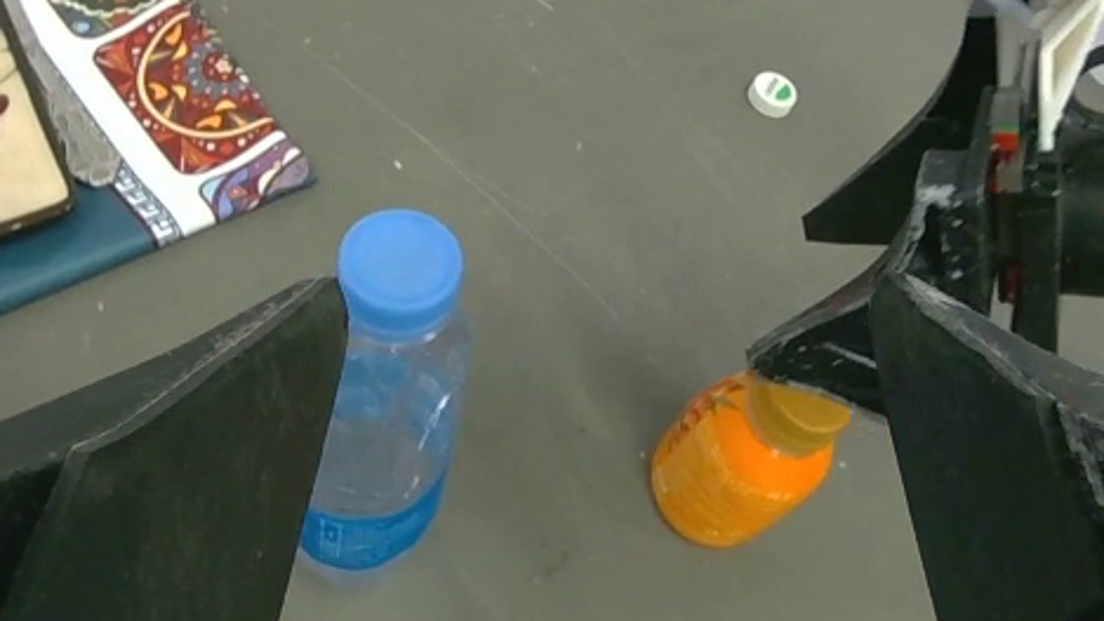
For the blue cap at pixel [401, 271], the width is 31mm.
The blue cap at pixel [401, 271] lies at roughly 234mm from the camera.
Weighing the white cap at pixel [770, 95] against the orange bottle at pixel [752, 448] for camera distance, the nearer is the orange bottle.
